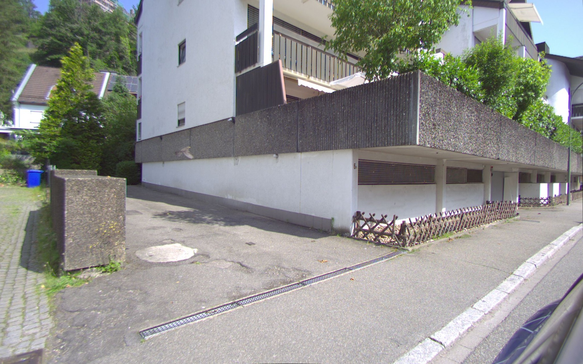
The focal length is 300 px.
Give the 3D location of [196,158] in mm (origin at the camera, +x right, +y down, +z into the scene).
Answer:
(-3887, -810, 12852)

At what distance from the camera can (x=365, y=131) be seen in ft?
20.8

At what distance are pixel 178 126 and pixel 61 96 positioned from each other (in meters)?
12.0

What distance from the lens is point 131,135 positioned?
22687 mm

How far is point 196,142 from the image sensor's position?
41.5 feet

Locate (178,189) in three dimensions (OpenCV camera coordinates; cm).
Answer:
(-517, 48, 1434)

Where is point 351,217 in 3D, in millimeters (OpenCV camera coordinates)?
(1445, 848, 6785)

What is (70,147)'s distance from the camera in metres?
19.4

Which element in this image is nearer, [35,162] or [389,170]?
[389,170]

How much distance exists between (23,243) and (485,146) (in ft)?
34.3

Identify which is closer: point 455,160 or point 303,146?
point 303,146

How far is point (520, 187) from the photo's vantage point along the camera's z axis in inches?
654

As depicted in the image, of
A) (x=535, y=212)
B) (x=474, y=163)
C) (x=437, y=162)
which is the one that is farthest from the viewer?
(x=535, y=212)

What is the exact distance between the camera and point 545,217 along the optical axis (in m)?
12.0

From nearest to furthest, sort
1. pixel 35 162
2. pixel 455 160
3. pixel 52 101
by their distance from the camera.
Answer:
1. pixel 455 160
2. pixel 52 101
3. pixel 35 162

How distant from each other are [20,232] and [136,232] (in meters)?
2.43

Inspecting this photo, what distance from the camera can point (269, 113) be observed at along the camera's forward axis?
349 inches

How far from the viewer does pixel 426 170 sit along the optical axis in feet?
31.9

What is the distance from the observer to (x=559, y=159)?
15742 millimetres

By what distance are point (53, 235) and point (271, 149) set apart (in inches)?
220

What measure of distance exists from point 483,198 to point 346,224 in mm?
9610

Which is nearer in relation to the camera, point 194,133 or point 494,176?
point 194,133

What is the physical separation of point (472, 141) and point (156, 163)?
49.8ft
